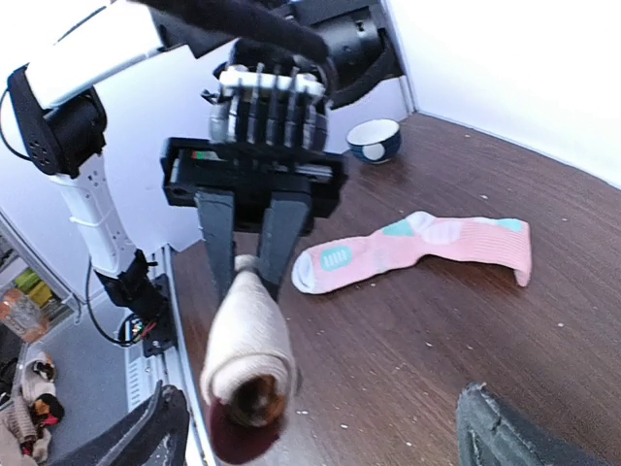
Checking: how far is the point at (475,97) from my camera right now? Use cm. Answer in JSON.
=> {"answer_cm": 61.9}
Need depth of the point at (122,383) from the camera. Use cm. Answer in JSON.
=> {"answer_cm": 44.3}
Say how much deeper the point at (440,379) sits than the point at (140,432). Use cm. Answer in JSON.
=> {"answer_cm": 24.8}
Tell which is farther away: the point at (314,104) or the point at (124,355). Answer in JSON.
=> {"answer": "point at (124,355)"}
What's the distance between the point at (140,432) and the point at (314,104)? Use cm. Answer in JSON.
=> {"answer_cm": 11.9}
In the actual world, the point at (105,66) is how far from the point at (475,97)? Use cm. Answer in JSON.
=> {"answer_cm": 68.3}
